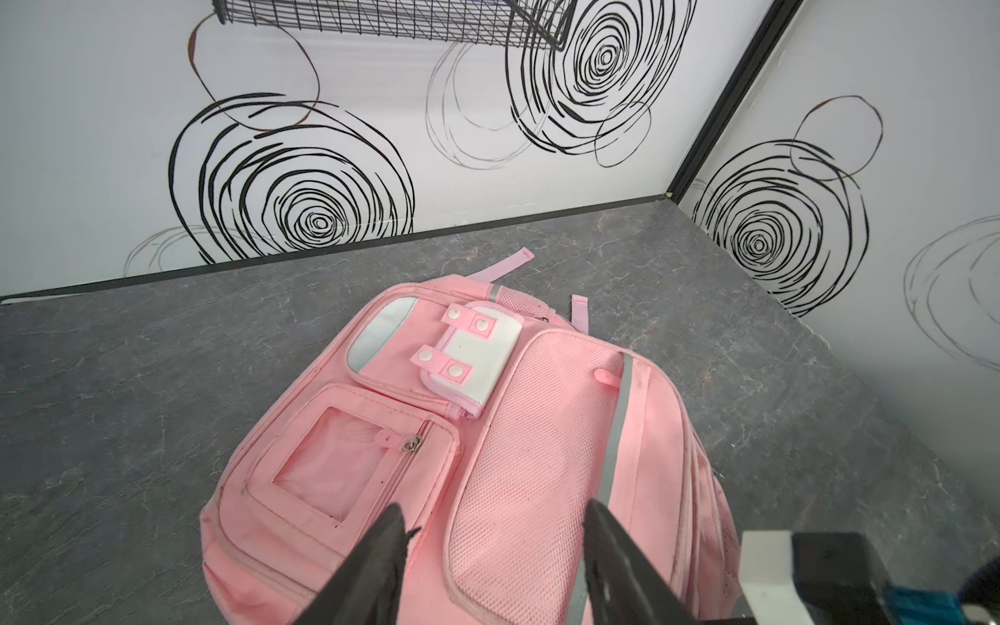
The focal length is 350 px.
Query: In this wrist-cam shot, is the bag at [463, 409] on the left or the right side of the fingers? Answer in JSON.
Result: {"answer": "left"}
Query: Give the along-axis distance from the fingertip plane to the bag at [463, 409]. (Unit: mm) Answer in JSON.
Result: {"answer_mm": 167}
